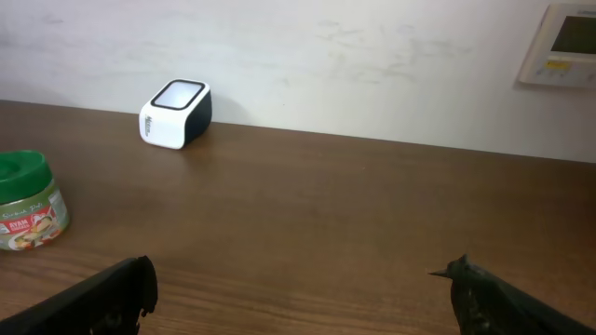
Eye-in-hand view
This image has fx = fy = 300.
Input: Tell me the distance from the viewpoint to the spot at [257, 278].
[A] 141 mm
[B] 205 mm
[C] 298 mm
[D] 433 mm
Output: [C]
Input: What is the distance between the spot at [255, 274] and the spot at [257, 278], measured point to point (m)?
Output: 0.007 m
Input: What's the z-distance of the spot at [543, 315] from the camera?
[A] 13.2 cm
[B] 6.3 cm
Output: [B]
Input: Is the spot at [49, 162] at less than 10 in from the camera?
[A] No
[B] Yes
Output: [A]
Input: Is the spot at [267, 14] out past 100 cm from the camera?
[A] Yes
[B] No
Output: [B]
